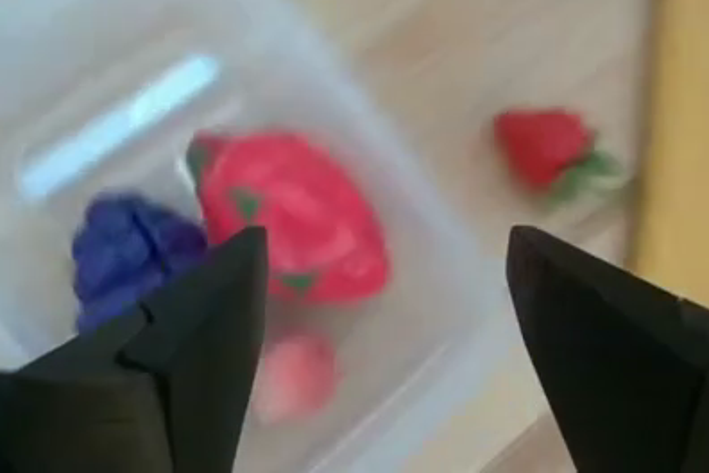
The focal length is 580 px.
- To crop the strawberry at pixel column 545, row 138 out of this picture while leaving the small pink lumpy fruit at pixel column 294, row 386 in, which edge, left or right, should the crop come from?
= right
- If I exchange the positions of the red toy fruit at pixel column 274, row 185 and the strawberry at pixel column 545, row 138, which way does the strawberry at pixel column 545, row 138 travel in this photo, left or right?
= left
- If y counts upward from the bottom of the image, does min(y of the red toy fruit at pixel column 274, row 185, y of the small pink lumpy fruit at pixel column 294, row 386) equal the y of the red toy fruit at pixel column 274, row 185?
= no
